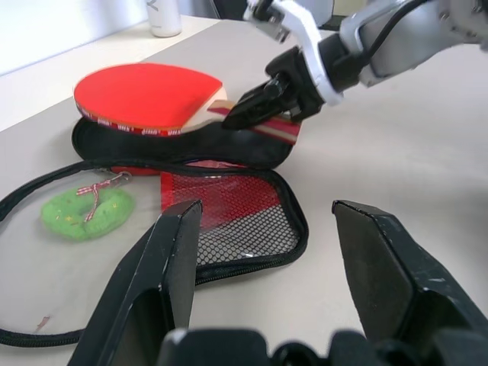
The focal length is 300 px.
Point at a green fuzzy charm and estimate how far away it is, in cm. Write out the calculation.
Location: (63, 215)
Edges: (41, 215), (130, 213)
Apparent size = sqrt((130 - 41)^2 + (215 - 213)^2) = 89 px
Actual size: about 7.9 cm
Depth = focal length * actual size / apparent size = 300 * 7.9 / 89 = 26.6 cm
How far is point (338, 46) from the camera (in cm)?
23.6
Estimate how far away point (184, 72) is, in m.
0.40
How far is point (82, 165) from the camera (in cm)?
30.7
